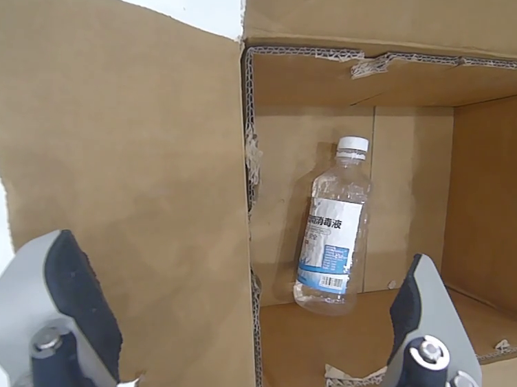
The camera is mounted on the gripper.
### the box near column 483, row 10 or the bottle near column 324, row 287 nearer to camera
box

### The bottle near column 324, row 287: how long in metres? Number only.
0.181

### Distance of the box near column 483, row 10 relative to the bottle near column 324, row 287 in metres? Number only.
0.239

### 0.03m of clearance, enough for the bottle near column 324, row 287? True or false?
false

